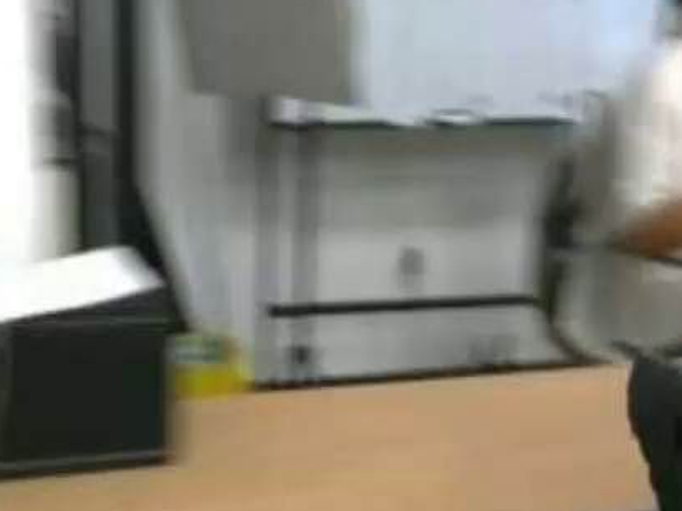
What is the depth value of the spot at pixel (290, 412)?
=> Roughly 72.2 cm
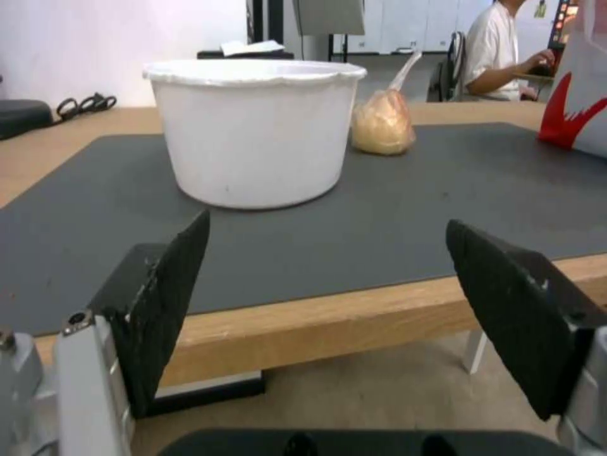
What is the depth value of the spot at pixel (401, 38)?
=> Roughly 284.2 cm
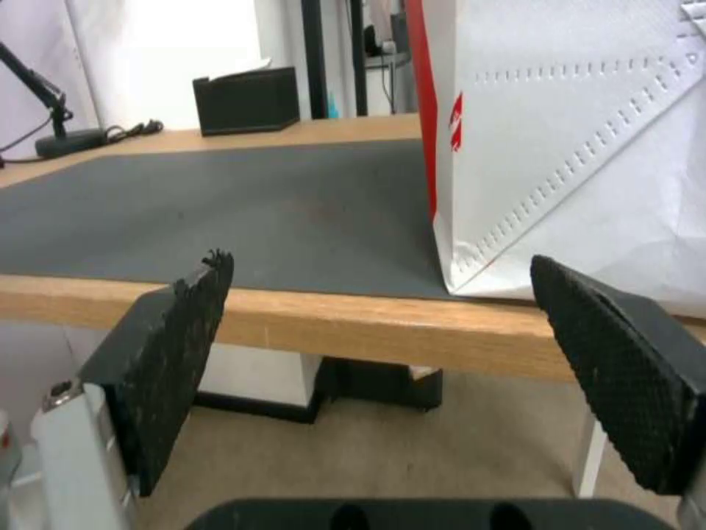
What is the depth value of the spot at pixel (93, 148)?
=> Roughly 86.2 cm
